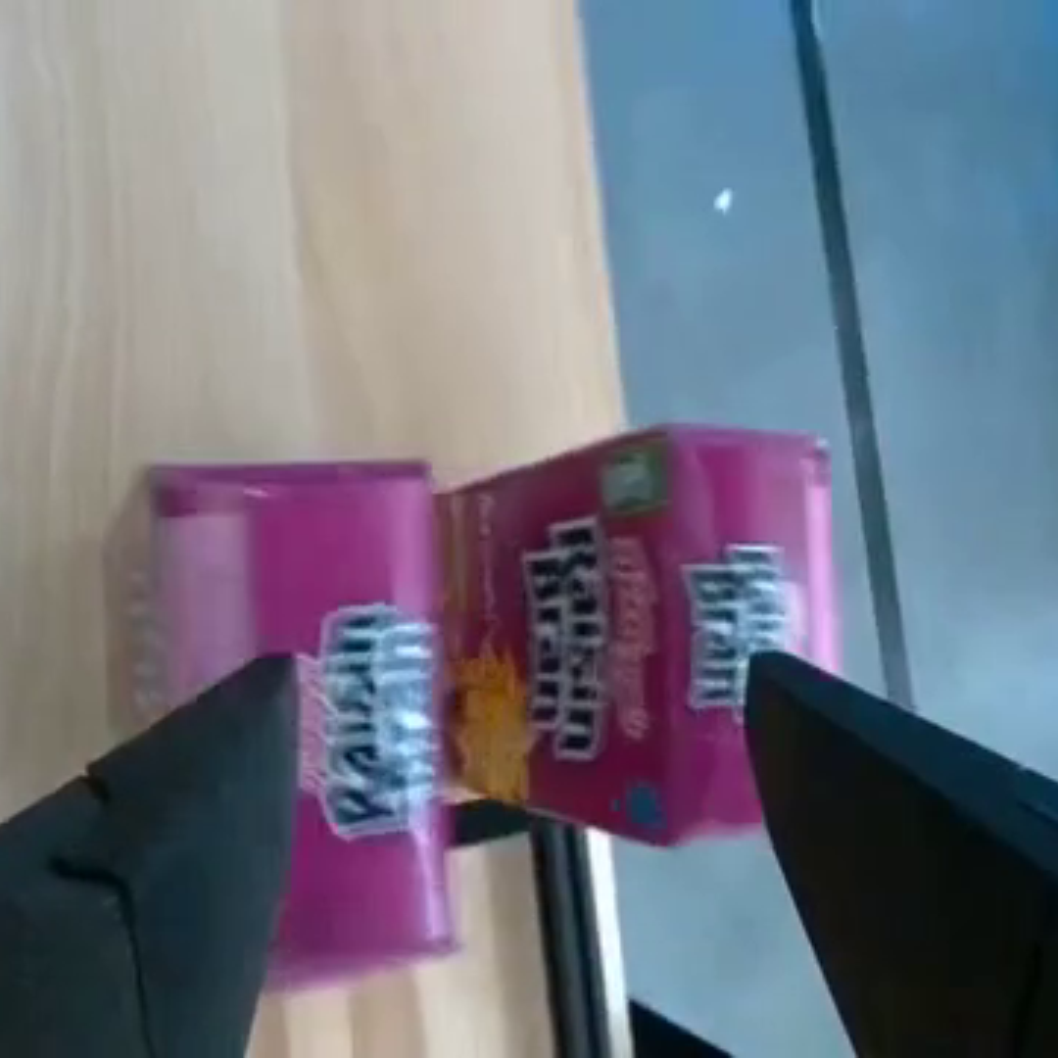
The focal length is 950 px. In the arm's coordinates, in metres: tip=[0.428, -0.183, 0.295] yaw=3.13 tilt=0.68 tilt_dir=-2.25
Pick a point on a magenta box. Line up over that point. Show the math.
Magenta box: pixel (304, 548)
Going straight down, the gripper lands at: (139, 684)
Error right in the image ≈ -0.004 m
Error up in the image ≈ 0.026 m
Image right, in the arm's axes = (cos(yaw), sin(yaw)) = (cos(3.13), sin(3.13)) = (-1.000, 0.012)
Image up, in the arm's axes = (-sin(yaw), cos(yaw)) = (-0.012, -1.000)
Move = error right × image right + error up × image up = -0.004 × (-1.000, 0.012) + 0.026 × (-0.012, -1.000) = (0.004, -0.026) m
Target = tip + move = (0.428, -0.183) + (0.004, -0.026) = (0.432, -0.209) m
Distance to move = √(0.004² + (-0.026)²) = 0.026 m
Lined up to begin with (within 0.02 m)? 0.026 ≥ 0.02, so no
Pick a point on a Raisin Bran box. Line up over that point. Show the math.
Raisin Bran box: pixel (639, 553)
Going straight down, the gripper lands at: (139, 684)
Error right in the image ≈ 0.044 m
Error up in the image ≈ 0.024 m
Image right, in the arm's axes = (cos(yaw), sin(yaw)) = (cos(3.13), sin(3.13)) = (-1.000, 0.012)
Image up, in the arm's axes = (-sin(yaw), cos(yaw)) = (-0.012, -1.000)
Move = error right × image right + error up × image up = 0.044 × (-1.000, 0.012) + 0.024 × (-0.012, -1.000) = (-0.044, -0.023) m
Target = tip + move = (0.428, -0.183) + (-0.044, -0.023) = (0.384, -0.206) m
Distance to move = √((-0.044)² + (-0.023)²) = 0.050 m
Lined up to begin with (within 0.02 m)? 0.050 ≥ 0.02, so no
